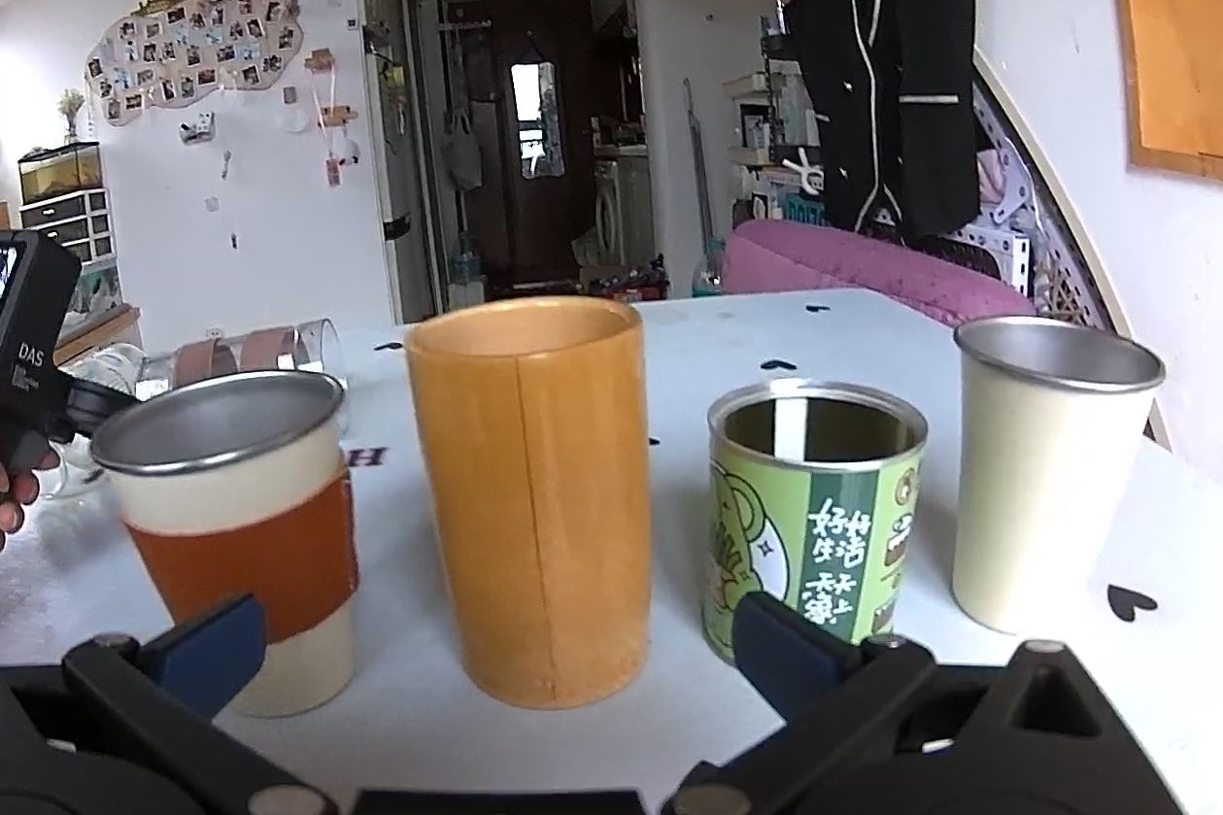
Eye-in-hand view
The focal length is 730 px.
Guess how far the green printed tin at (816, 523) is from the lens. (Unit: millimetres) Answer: 193 mm
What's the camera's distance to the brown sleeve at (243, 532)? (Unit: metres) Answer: 0.189 m
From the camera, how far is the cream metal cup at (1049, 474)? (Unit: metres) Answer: 0.182 m
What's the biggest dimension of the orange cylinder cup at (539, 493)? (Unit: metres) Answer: 0.134 m
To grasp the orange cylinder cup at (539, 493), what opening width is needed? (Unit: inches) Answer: 2.5 in
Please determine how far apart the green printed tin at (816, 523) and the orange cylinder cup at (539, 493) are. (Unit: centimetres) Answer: 8.1 cm
